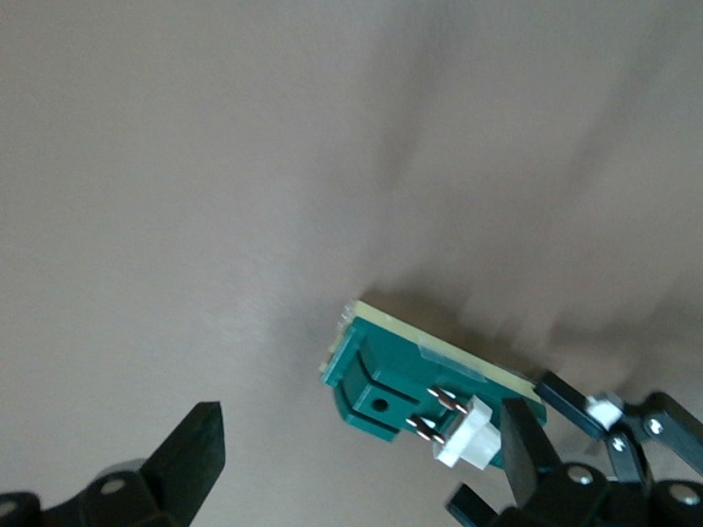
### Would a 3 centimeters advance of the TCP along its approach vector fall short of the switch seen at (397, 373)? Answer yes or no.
Yes

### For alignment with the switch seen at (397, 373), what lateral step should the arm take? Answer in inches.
right by 0.5

